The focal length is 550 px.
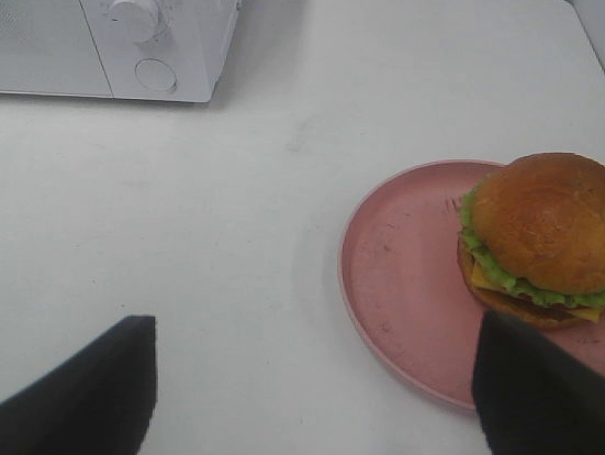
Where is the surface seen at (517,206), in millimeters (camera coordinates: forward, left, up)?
(341, -135, 13)

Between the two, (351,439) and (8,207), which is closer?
(351,439)

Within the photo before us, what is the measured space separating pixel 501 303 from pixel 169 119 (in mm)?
346

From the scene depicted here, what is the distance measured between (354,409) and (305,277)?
4.11 inches

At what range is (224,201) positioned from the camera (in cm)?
46.5

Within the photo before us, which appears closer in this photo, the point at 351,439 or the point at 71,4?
the point at 351,439

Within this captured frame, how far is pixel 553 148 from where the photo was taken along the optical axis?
50.0 centimetres

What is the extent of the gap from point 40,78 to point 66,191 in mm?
123

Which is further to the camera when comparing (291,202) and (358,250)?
(291,202)

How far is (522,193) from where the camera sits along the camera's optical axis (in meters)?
0.342

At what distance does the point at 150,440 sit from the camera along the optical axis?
34.6 cm

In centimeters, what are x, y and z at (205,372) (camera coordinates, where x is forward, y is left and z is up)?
(37.1, 6.4, -9.6)

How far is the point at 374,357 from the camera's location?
1.230ft

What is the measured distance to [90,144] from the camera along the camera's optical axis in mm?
511

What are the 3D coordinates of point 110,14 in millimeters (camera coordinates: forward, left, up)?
(434, 151, 168)

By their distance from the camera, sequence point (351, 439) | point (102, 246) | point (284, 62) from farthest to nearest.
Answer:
point (284, 62), point (102, 246), point (351, 439)

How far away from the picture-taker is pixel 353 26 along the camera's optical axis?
0.626 m

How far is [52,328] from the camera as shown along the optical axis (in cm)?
39.4

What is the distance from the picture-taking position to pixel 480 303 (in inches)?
15.44

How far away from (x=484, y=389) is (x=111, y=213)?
39.8 cm

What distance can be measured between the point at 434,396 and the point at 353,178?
20.8 centimetres

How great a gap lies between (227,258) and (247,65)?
25.1cm

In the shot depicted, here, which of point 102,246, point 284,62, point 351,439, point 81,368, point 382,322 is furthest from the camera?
point 284,62
